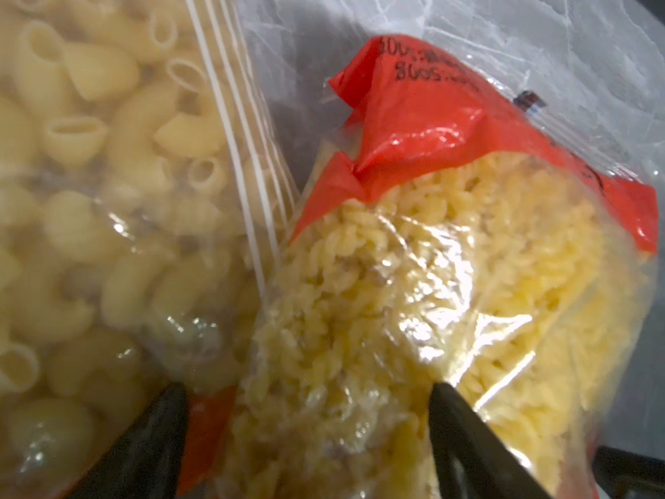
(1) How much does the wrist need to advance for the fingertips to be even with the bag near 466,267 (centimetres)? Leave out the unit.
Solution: 0.9
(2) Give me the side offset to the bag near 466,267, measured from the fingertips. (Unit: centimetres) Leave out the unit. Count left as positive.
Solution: -3.9
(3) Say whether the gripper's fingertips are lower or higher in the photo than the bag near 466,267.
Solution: lower
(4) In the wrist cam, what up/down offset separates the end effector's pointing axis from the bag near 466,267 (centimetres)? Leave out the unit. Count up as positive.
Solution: +3.6
